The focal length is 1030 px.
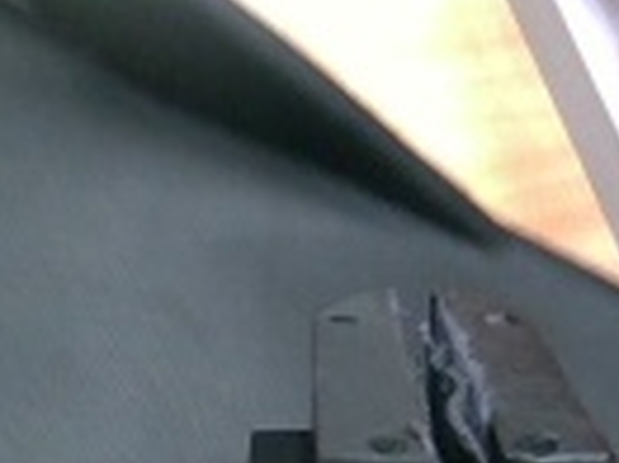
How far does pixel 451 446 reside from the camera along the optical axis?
0.09 meters

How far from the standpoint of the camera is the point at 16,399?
13.4cm

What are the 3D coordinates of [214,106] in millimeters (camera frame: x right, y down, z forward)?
(-15, -19, 165)

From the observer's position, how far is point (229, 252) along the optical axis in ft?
0.49

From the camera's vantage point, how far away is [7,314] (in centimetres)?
14.0

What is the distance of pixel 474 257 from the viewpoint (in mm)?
161

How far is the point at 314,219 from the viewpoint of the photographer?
0.521 ft

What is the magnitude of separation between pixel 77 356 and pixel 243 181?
0.129 ft

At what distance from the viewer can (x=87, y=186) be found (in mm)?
153

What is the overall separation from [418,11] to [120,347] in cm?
9.1

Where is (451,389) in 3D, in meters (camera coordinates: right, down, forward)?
(0.013, 0.014, 0.091)

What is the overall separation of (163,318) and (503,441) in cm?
7.5

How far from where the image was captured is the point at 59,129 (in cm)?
15.8

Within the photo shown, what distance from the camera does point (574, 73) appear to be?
0.19 m

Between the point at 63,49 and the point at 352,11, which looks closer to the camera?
the point at 63,49

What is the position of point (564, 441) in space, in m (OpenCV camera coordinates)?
(0.019, 0.016, 0.077)

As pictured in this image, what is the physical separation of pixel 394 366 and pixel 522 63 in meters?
0.12

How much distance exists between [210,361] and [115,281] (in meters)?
0.02
